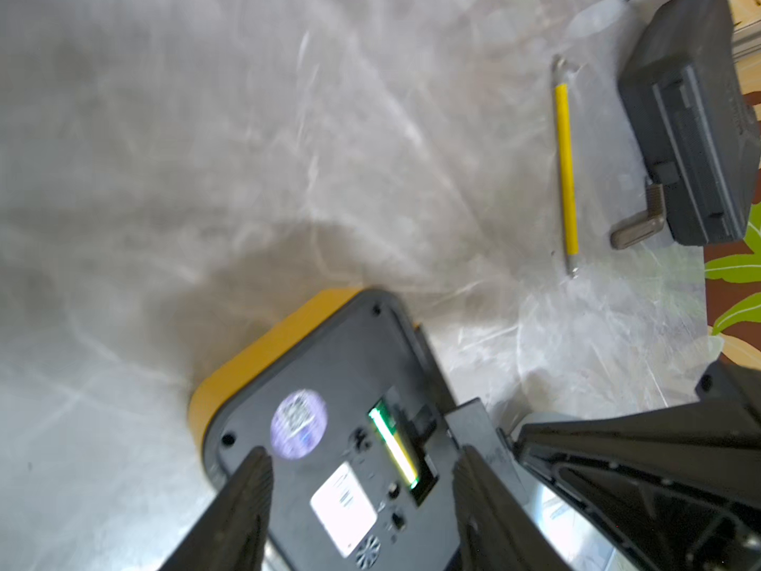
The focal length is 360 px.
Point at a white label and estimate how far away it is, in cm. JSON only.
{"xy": [341, 504], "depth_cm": 14.8}
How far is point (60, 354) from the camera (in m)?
0.129
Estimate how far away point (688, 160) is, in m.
0.389
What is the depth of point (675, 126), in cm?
37.7
